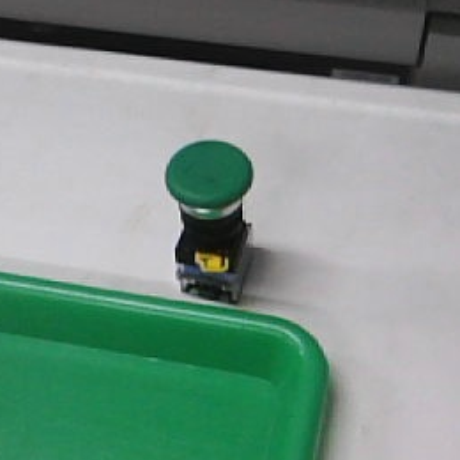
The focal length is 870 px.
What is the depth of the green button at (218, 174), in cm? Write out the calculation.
Real span ≈ 3.6 cm
Opposite edges: (167, 174), (252, 174)
Span in the image = 252 - 167 = 85 px
Distance = focal length * real span / span in the image = 870 * 3.6 / 85 = 36.8 cm
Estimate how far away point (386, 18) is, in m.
0.481
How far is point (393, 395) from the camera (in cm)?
39.7
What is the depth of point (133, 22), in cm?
52.3
